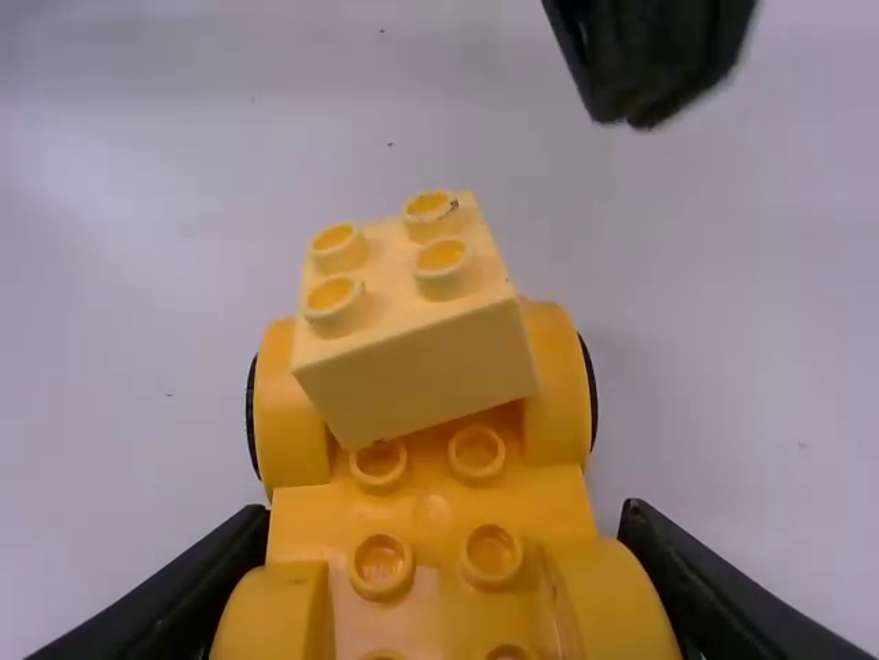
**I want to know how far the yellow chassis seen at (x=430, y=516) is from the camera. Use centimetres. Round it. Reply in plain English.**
Seen from the camera, the yellow chassis seen at (x=430, y=516) lies at a depth of 8 centimetres.

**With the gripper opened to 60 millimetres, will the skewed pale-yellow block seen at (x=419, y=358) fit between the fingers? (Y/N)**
Y

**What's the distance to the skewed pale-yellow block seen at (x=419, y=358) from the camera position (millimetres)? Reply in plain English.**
Measured from the camera, the skewed pale-yellow block seen at (x=419, y=358) is 76 millimetres away.

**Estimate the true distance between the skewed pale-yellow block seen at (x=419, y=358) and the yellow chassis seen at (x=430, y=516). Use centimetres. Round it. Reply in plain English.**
In the real scene, the skewed pale-yellow block seen at (x=419, y=358) and the yellow chassis seen at (x=430, y=516) are separated by 3 centimetres, point to point.

